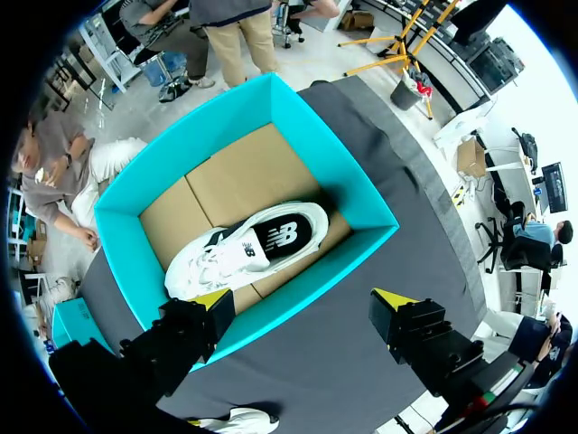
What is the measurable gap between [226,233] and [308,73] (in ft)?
5.42

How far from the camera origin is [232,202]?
0.33m

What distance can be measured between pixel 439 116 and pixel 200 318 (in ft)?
7.94

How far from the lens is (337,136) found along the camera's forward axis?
37.8 centimetres

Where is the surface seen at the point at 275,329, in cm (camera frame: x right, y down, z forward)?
(-5.4, 20.4, 31.9)

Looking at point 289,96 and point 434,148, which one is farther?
point 434,148

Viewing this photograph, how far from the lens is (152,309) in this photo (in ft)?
0.65

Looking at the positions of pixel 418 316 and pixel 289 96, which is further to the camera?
pixel 289 96

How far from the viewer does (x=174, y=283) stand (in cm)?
24.0

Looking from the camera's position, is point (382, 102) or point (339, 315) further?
point (382, 102)

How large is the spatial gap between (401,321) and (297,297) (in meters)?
0.17

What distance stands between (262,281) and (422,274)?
0.36 metres

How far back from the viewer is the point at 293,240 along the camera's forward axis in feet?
0.96

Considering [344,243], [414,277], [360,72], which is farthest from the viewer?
[360,72]

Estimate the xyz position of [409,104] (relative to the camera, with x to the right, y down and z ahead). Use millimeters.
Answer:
(950, -1057, 1262)

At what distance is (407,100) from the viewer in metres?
1.22

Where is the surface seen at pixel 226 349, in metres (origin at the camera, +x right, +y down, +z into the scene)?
(-0.094, 0.154, 0.179)

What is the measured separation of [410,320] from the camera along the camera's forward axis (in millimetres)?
65

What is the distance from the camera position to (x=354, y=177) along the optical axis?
245 millimetres

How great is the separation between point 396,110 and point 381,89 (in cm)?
25.7

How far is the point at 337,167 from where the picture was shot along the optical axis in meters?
0.27

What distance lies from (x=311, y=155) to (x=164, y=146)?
0.797ft

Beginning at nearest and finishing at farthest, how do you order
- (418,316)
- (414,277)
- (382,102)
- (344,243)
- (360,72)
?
1. (418,316)
2. (344,243)
3. (414,277)
4. (382,102)
5. (360,72)
